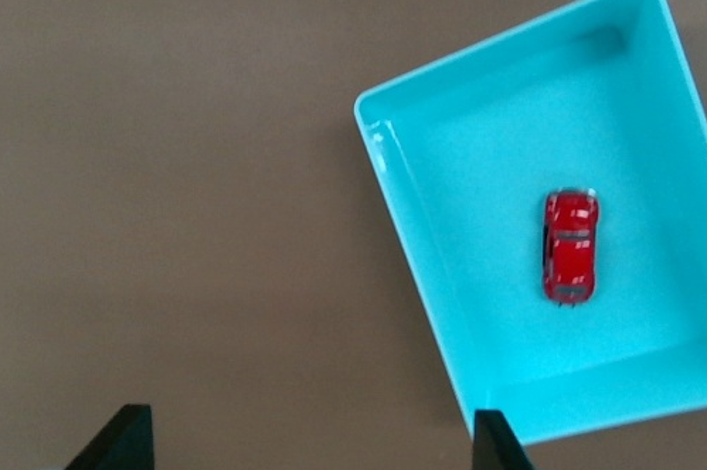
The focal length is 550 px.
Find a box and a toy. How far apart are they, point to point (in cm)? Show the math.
Box: pixel (407, 205), depth ≈ 50.9 cm
Toy: pixel (571, 245), depth ≈ 48.6 cm
Gap in the image plane ≈ 14.8 cm
Depth gap = 50.9 - 48.6 = 2.3 cm
Total distance = sqrt(gap in the image plane^2 + depth gap^2) = sqrt(14.8^2 + 2.3^2) = 15.0 cm
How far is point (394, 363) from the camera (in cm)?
58.3
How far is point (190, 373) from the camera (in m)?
0.649
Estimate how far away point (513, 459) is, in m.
0.121
